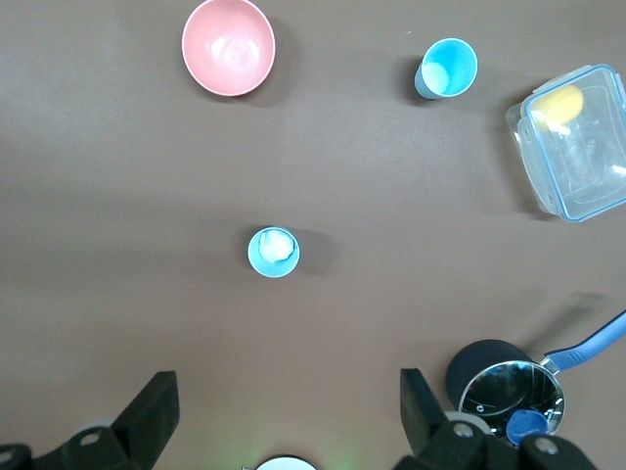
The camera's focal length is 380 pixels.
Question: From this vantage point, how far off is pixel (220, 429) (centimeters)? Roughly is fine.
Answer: 72 cm

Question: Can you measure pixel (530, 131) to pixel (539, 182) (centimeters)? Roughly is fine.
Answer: 8 cm

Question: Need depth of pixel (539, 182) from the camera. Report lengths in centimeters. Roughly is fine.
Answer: 58 cm

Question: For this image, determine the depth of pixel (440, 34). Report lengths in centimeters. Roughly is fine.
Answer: 59 cm

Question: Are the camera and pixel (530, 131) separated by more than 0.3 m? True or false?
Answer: true

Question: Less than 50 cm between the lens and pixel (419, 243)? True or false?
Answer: false

